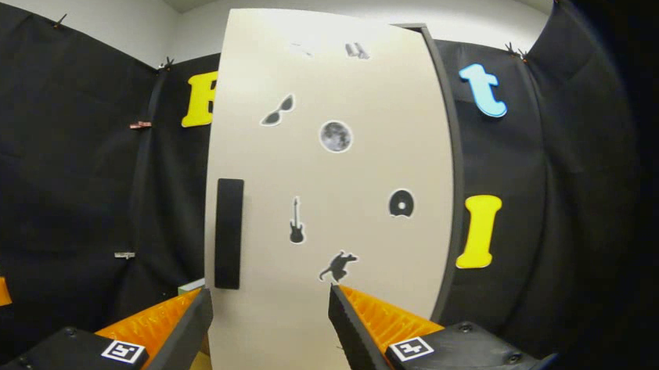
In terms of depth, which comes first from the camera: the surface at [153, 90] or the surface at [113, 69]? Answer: surface at [113, 69]
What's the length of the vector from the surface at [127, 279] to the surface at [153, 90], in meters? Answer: 1.051
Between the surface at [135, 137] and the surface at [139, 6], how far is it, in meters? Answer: 0.999
